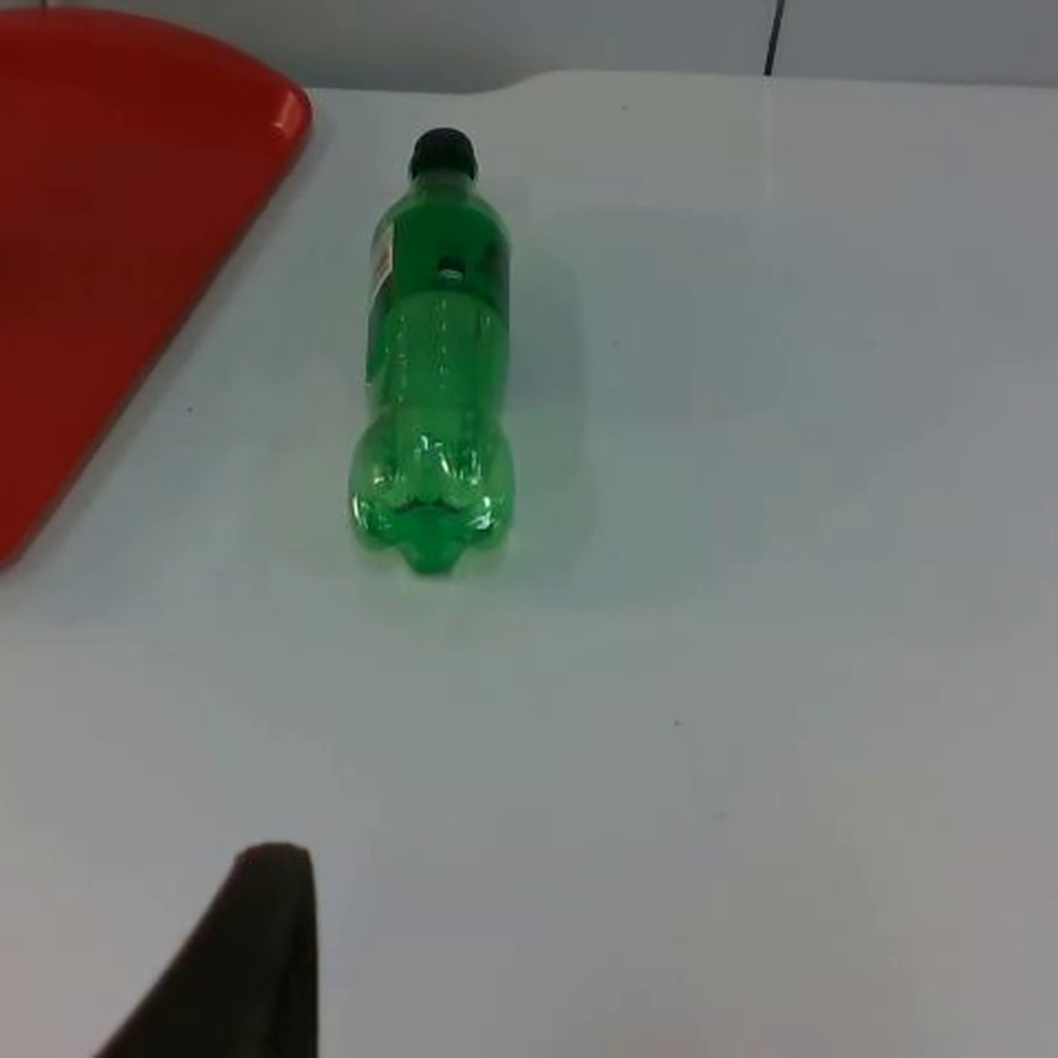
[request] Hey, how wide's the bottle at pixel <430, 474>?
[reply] 5.5 cm.
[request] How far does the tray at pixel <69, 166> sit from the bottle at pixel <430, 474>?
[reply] 32.6 cm.
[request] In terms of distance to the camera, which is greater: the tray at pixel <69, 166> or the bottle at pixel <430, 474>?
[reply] The tray.
